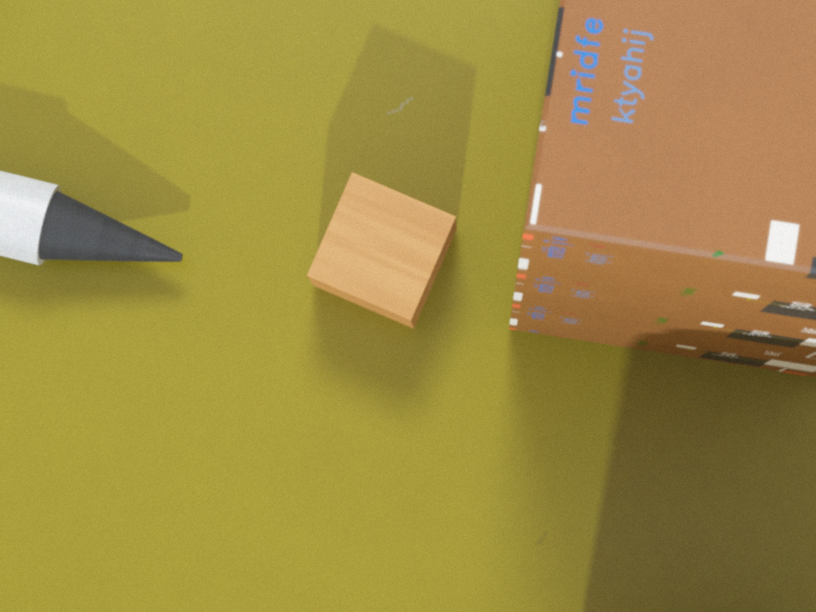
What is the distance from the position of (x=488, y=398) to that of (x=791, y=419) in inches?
2.56

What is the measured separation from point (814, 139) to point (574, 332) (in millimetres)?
182

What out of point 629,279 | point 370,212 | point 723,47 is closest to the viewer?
point 723,47

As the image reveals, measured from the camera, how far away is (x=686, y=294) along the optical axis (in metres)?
0.44

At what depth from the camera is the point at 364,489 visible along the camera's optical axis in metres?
0.58

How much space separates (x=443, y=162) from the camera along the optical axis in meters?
0.58

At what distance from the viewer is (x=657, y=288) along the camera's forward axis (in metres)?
0.44

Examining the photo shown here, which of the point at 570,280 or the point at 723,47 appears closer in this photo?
the point at 723,47

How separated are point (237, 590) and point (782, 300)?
7.44 inches

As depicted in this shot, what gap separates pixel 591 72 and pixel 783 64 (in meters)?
0.03

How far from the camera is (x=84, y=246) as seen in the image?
1.876 feet

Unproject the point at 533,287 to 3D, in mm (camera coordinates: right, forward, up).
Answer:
(22, 473, 3)

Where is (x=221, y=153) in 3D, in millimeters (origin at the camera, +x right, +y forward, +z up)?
(-40, 586, 33)

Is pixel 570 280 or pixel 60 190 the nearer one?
pixel 570 280

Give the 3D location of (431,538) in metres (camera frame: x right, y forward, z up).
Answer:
(0.005, 0.578, -0.050)

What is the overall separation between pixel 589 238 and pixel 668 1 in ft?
0.12

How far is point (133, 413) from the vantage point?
1.910 ft

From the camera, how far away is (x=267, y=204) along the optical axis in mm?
585

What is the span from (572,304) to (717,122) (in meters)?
0.12

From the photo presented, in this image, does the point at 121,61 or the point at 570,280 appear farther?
the point at 121,61

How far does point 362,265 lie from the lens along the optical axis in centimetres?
56.0

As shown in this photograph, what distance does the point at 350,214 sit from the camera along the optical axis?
0.56 m

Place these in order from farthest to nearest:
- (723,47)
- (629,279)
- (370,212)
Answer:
1. (370,212)
2. (629,279)
3. (723,47)
